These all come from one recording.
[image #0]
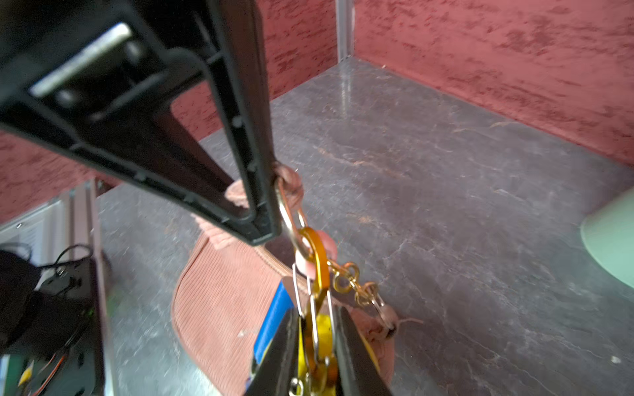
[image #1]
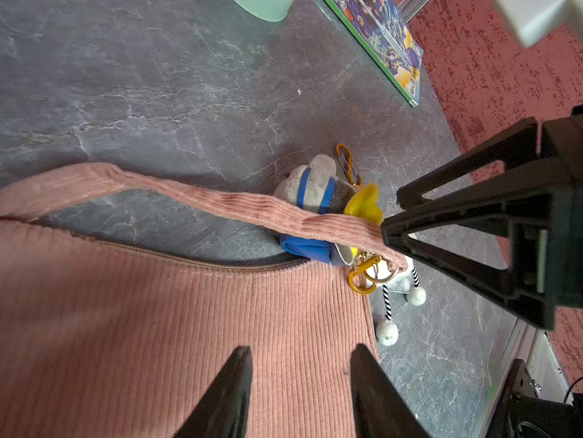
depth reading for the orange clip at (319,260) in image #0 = 9 centimeters
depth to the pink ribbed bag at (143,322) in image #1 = 13 centimeters
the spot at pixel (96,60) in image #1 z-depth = 17 centimeters
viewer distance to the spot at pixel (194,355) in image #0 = 25 centimeters
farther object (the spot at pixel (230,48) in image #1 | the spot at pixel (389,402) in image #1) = the spot at pixel (230,48) in image #1
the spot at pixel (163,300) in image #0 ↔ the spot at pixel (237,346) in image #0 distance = 14 centimeters
